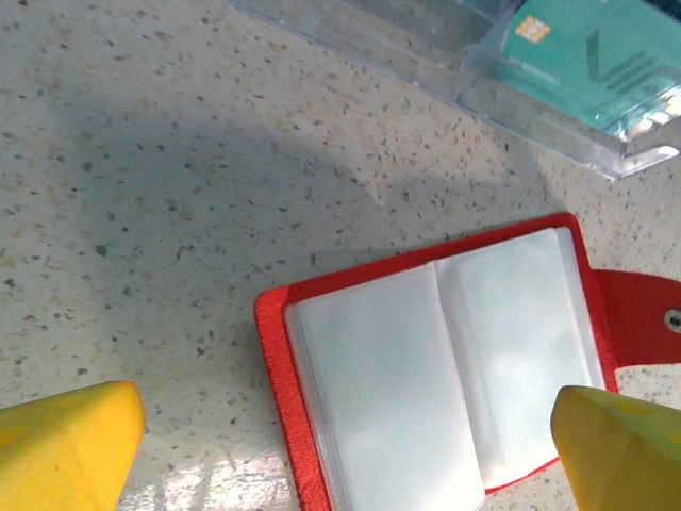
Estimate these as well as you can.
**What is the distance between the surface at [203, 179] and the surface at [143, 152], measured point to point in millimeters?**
22mm

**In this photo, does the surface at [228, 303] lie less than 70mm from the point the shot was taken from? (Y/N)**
N

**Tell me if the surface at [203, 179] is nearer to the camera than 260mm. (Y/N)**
Y

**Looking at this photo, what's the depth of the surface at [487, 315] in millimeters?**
170mm

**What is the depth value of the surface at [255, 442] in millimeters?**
149mm

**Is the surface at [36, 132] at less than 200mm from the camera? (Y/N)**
Y

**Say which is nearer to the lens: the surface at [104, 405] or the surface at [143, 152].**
The surface at [104, 405]

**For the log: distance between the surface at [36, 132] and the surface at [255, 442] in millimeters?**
129mm

